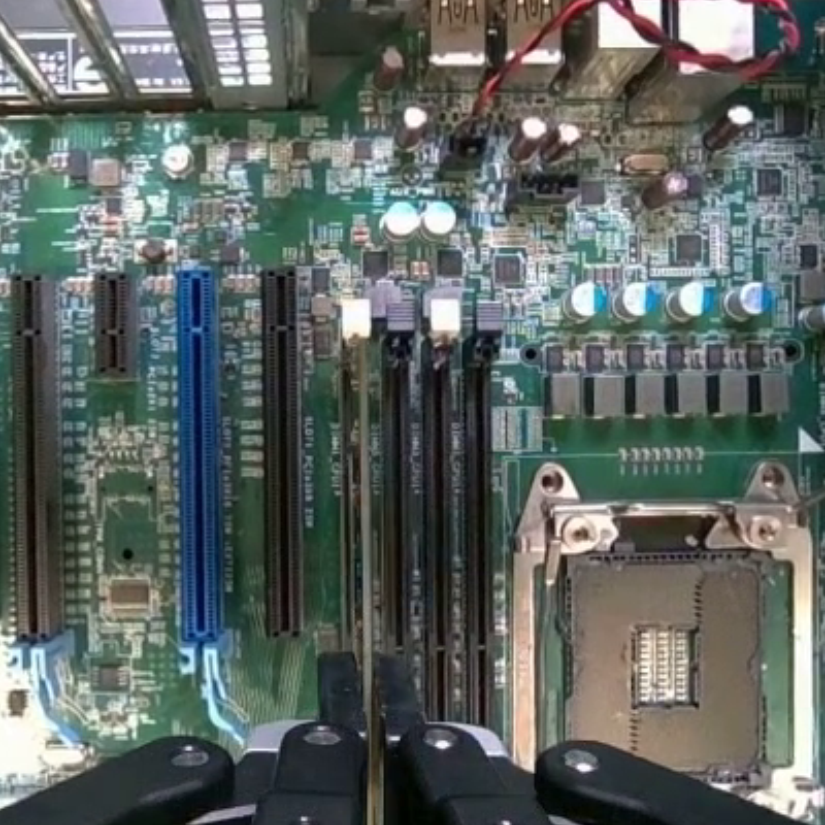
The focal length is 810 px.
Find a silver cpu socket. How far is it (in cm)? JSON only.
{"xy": [669, 628], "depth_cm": 20.5}
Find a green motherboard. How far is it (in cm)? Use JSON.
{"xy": [118, 219], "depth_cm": 20.7}
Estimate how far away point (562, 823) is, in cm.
9.8
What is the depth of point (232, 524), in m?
0.207
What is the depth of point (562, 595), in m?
0.205
